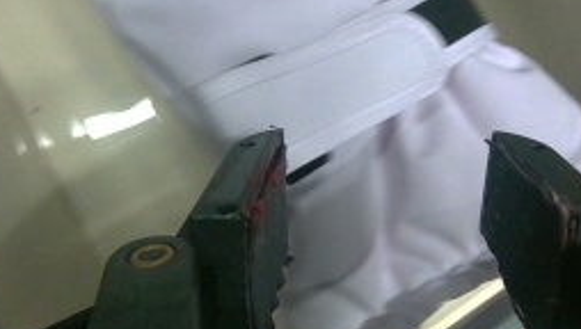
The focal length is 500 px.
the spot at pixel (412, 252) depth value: 12.7 centimetres.
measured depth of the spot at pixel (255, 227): 7.6 centimetres.
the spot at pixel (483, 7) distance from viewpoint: 20.3 centimetres.
